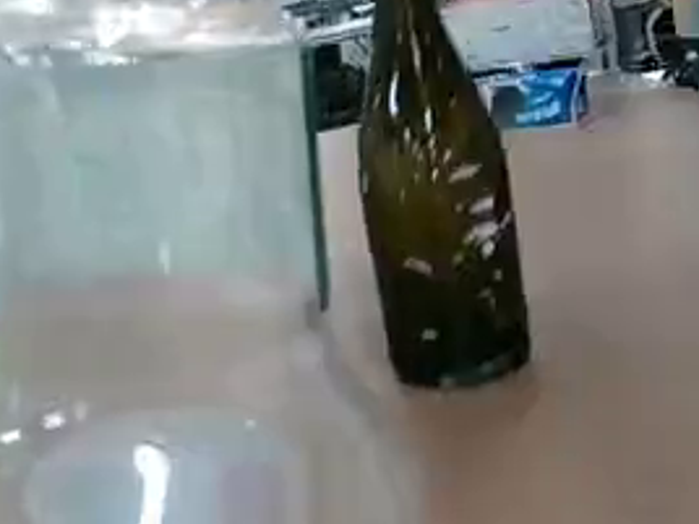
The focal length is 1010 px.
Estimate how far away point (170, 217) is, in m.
0.093
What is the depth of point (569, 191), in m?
0.967
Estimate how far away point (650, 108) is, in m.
1.282
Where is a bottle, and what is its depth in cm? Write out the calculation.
Location: (429, 144)
Edges: (361, 125), (484, 106)
Size in the image = √((484 - 361)² + (125 - 106)²) = 124 px
Real size ≈ 6.9 cm
Depth = focal length · real size / size in the image = 1010 · 6.9 / 124 = 56.2 cm
